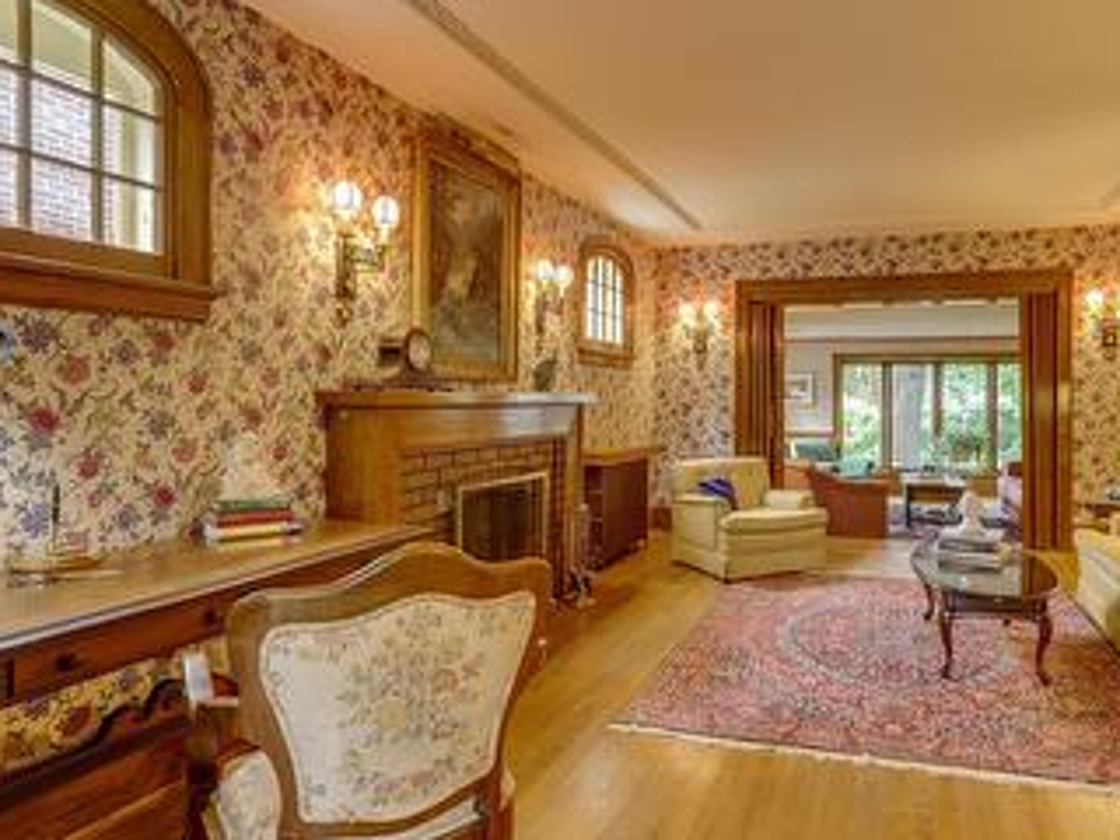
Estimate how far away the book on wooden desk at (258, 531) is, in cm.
267.3
